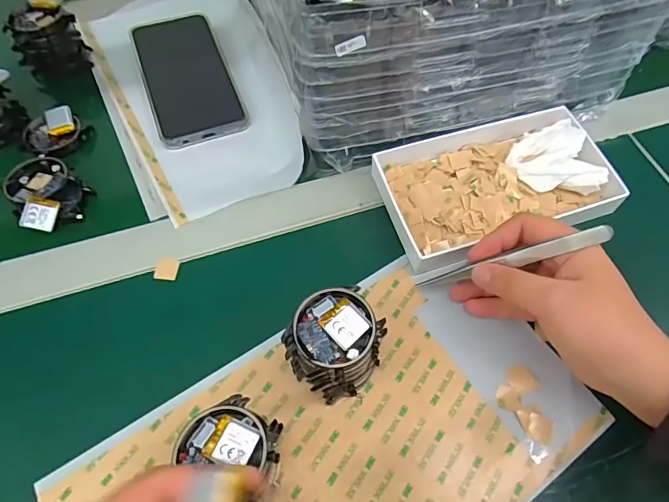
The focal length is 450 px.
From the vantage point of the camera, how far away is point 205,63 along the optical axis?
17.64 inches

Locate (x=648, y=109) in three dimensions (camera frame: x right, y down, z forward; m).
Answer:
(0.405, -0.182, 0.543)

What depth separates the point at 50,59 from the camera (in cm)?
44.4

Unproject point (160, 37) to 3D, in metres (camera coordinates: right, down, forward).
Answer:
(-0.171, -0.211, 0.465)

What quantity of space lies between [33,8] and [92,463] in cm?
39.6

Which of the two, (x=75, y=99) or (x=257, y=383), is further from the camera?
(x=75, y=99)

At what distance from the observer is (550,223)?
0.267 metres

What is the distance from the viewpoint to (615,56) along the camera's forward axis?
0.358m

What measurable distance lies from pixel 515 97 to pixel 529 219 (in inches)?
5.58

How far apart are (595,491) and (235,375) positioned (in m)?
0.227

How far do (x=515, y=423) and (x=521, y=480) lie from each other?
32 mm

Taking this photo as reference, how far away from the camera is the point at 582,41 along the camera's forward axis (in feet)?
1.087

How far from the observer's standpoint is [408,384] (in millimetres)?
286

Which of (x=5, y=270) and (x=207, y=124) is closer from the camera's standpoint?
(x=5, y=270)

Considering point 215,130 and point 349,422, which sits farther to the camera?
point 215,130

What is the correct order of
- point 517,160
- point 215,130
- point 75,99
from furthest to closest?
point 75,99 > point 215,130 > point 517,160

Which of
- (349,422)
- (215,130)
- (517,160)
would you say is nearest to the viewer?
(349,422)

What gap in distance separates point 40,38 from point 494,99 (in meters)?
0.403

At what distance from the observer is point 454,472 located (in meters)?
0.258

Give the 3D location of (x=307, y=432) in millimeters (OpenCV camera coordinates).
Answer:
(-16, 110, 275)

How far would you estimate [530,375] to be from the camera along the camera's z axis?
27.9 centimetres

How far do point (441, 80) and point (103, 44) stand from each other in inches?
13.84

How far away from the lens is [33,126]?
415 mm
